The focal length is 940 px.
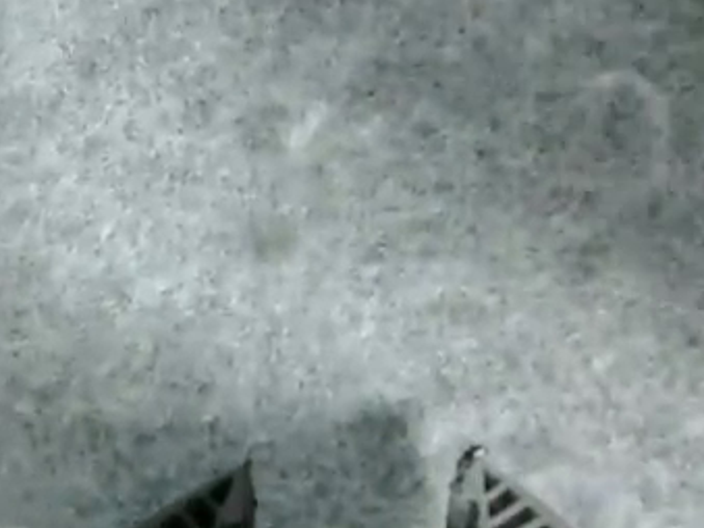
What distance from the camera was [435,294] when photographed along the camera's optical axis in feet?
0.45

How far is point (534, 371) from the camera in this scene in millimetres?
134

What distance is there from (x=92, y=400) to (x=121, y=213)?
0.096ft

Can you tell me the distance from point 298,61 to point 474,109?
28 mm

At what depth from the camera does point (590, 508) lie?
0.427 ft

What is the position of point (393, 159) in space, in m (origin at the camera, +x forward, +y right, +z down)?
(0.140, 0.006, -0.015)

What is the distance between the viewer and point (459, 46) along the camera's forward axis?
14.2 cm

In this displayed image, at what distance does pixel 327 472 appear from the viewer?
13.4 cm

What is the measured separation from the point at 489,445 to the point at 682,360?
0.094 ft

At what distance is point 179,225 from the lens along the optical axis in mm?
143

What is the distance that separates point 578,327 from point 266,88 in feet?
0.19

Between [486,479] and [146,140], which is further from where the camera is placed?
[146,140]

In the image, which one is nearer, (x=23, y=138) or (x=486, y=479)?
(x=486, y=479)

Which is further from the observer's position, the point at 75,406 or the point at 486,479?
the point at 75,406

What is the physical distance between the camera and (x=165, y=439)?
137mm

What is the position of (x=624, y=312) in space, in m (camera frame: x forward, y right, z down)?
(0.133, 0.038, 0.007)

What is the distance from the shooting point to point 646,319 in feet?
0.44

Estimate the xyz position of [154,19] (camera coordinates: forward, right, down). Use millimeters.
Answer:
(150, -31, -38)

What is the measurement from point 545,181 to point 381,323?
0.100ft

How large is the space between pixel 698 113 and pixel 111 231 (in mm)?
87

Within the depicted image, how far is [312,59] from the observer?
145 mm
